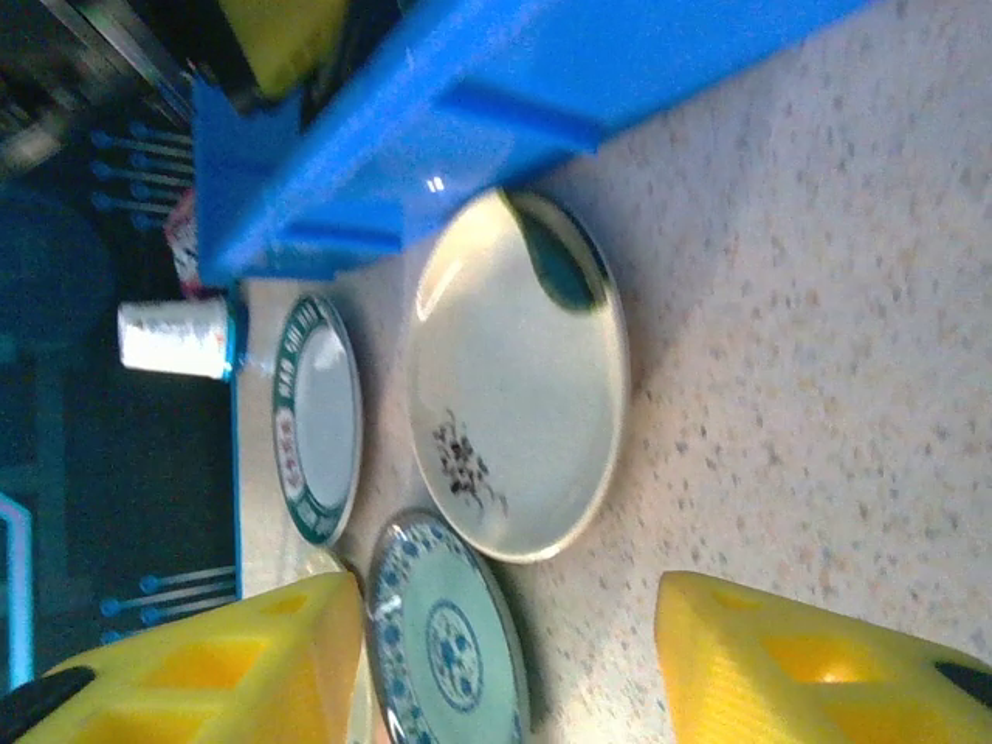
[request] How much reach is still needed along the approach axis to get level with the teal-patterned plate at (442, 636)?
Options: 10cm | 16cm | 24cm
[reply] 16cm
[request] Align with the teal-patterned plate at (442, 636): left or right?
Options: right | left
[reply] left
[request] Question for the scene: gripper goes 7cm ahead in its facing direction — is the cream plate at (520, 380) still beyond it?
Options: Yes | No
[reply] Yes
